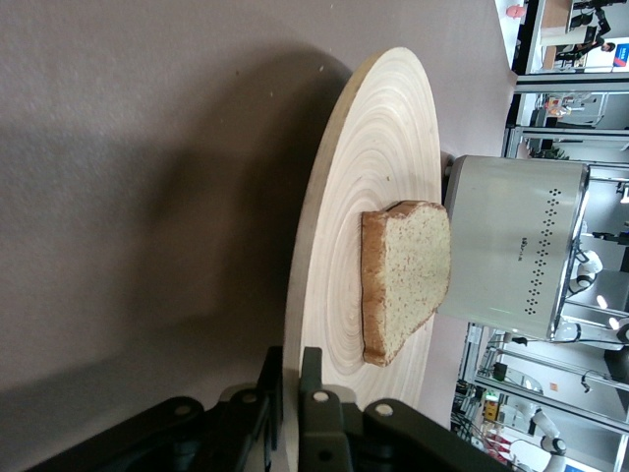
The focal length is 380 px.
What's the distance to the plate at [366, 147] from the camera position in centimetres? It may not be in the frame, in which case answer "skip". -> 22.8
